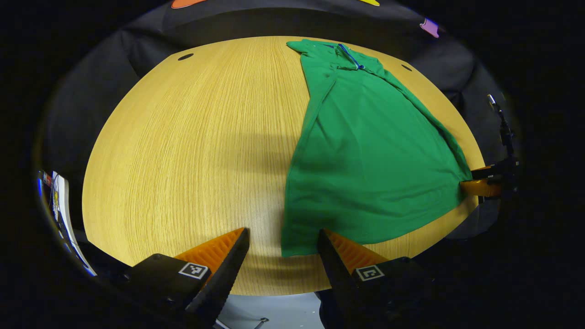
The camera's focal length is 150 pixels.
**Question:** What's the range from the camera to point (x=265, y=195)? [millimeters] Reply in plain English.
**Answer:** The camera sees point (x=265, y=195) at a depth of 142 mm.

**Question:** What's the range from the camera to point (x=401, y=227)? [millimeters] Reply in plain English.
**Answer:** The camera sees point (x=401, y=227) at a depth of 133 mm.

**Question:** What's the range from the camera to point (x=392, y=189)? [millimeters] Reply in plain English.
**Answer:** The camera sees point (x=392, y=189) at a depth of 148 mm.

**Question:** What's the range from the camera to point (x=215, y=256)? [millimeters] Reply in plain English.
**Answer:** The camera sees point (x=215, y=256) at a depth of 77 mm.

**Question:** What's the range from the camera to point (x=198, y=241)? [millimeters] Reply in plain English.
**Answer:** The camera sees point (x=198, y=241) at a depth of 115 mm.

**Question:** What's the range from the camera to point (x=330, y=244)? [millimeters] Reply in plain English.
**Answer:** The camera sees point (x=330, y=244) at a depth of 104 mm.

